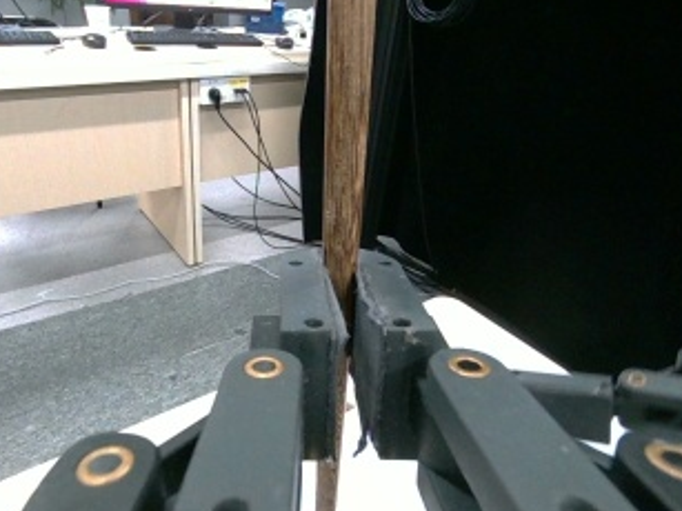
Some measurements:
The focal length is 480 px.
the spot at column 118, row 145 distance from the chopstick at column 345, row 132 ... 1490 millimeters
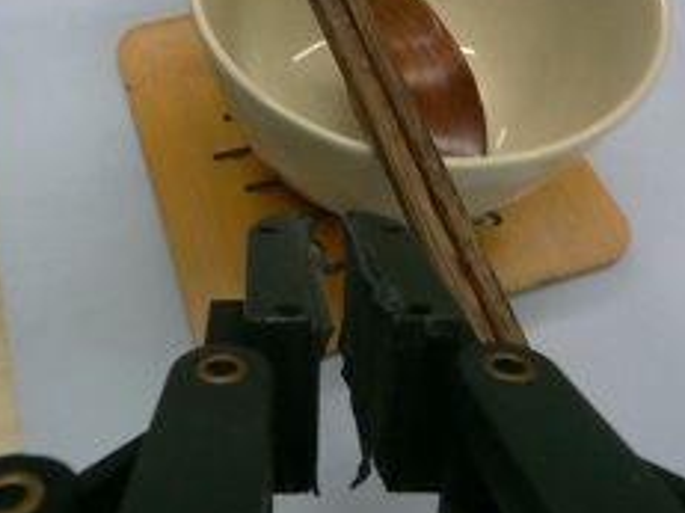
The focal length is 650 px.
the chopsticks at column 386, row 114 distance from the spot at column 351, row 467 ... 96 millimeters
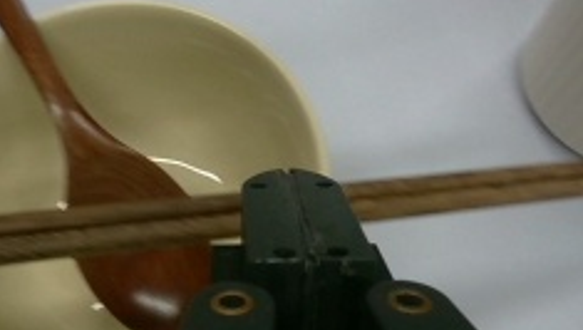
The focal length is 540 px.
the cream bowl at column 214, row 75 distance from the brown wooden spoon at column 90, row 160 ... 48 millimeters
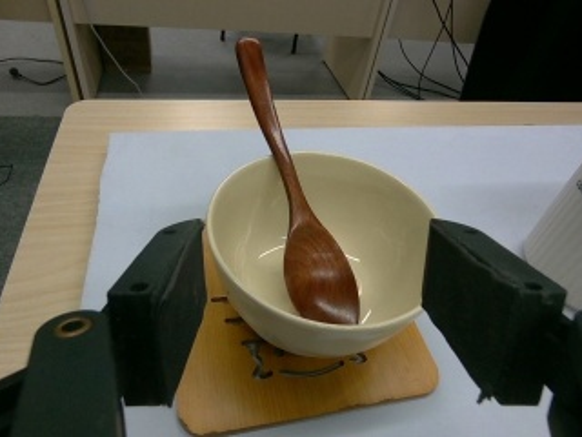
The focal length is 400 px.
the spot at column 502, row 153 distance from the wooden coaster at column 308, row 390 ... 331 millimeters
